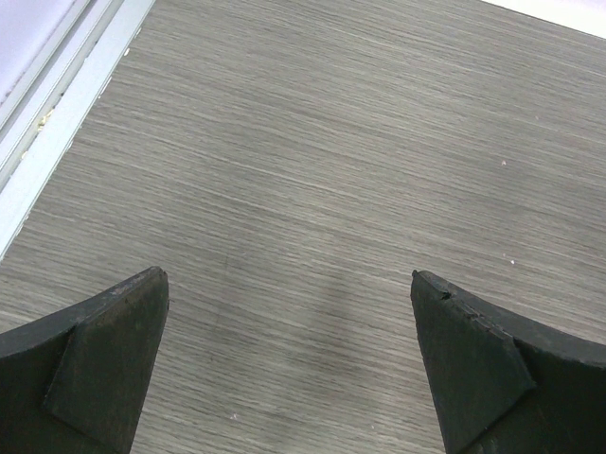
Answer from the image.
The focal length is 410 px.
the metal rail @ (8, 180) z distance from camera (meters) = 0.24
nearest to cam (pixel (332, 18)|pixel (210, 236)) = pixel (210, 236)
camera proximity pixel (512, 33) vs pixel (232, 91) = pixel (232, 91)
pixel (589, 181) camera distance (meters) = 0.29
